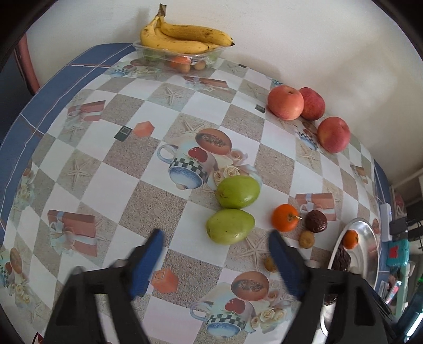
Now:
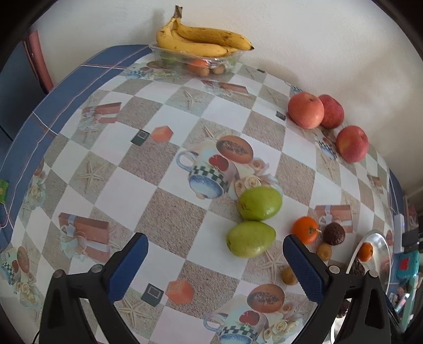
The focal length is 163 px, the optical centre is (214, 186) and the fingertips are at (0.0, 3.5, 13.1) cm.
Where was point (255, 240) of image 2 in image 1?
[233, 226]
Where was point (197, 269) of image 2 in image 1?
[180, 258]
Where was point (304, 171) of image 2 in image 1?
[283, 161]
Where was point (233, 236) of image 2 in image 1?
[212, 223]
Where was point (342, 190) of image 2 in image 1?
[324, 179]
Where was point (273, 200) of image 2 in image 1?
[252, 188]
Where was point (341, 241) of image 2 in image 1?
[324, 229]
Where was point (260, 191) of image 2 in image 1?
[237, 180]
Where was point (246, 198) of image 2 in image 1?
[224, 187]
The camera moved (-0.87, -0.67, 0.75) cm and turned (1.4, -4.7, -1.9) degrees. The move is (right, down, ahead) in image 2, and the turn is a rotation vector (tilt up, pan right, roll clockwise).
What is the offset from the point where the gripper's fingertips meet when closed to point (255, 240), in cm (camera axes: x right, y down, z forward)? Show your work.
Match in image 1: (233, 226)
Lens distortion: too large to triangulate
Estimated depth ≈ 14.2 cm
Right of the camera ≈ 3.8 cm
Down from the camera ≈ 5.0 cm
Offset = (right, down, depth) − fingertips = (3.8, 5.0, 14.2) − (0.0, 3.5, 13.1) = (3.8, 1.5, 1.1) cm
Between the fingers? maybe
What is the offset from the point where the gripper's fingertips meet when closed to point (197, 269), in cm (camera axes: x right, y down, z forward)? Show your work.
Match in image 1: (180, 258)
Lens distortion: too large to triangulate
Estimated depth ≈ 15.5 cm
Right of the camera ≈ -1.7 cm
Down from the camera ≈ 8.8 cm
Offset = (right, down, depth) − fingertips = (-1.7, 8.8, 15.5) − (0.0, 3.5, 13.1) = (-1.7, 5.3, 2.4) cm
Between the fingers? no
